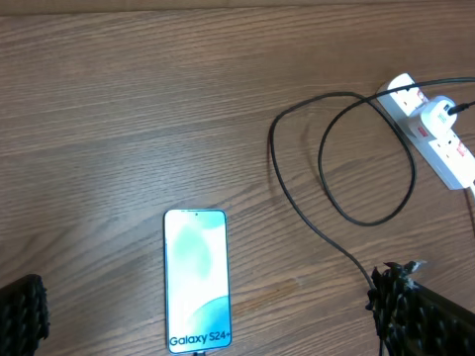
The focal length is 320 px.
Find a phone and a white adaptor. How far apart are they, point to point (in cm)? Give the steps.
Phone: pixel (195, 227), depth ~ 38.0 cm
White adaptor: pixel (422, 119), depth ~ 46.1 cm
Gap in the image plane ~ 35.6 cm
Depth gap = 46.1 - 38.0 = 8.1 cm
Straight-line distance = sqrt(gap in the image plane**2 + depth gap**2) = sqrt(35.6**2 + 8.1**2) = 36.5 cm
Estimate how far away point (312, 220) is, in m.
0.438
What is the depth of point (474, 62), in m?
0.598
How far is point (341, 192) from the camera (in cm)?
46.0
